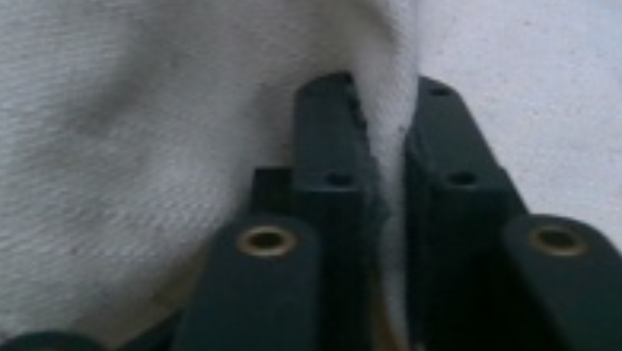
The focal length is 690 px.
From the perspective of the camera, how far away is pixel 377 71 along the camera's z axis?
3.85 inches

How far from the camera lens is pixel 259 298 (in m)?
0.07

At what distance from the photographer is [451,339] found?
84mm

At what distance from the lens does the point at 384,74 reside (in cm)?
9.7

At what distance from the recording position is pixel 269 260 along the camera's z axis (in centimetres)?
7.0

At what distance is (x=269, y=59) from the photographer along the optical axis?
105 mm

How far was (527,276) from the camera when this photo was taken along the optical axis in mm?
68

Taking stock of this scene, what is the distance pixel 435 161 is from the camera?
0.276ft

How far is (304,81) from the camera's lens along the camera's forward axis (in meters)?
0.11
